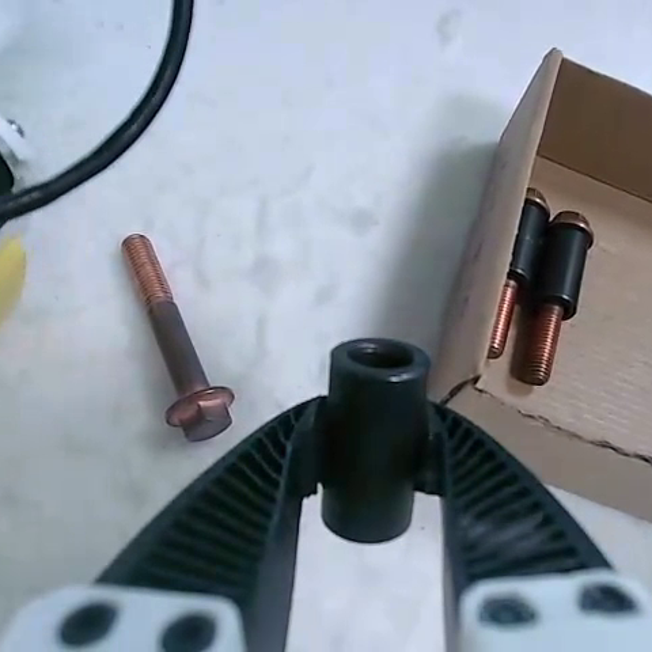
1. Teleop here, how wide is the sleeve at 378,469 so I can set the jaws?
Roughly 2.0 cm.
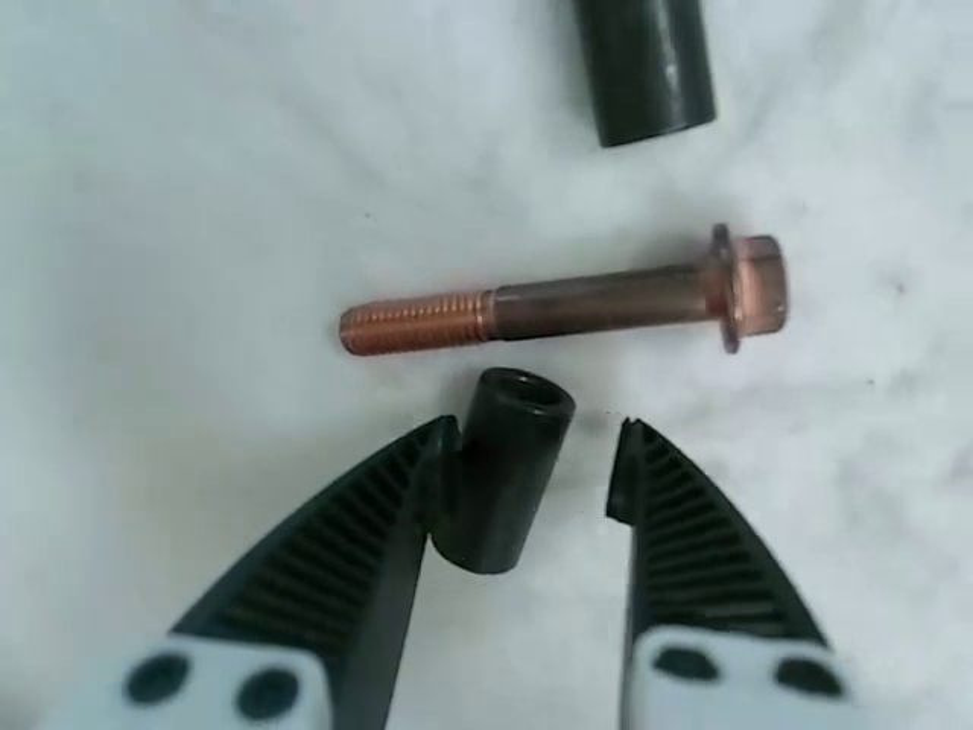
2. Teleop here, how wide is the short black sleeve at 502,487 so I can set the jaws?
Roughly 1.8 cm.
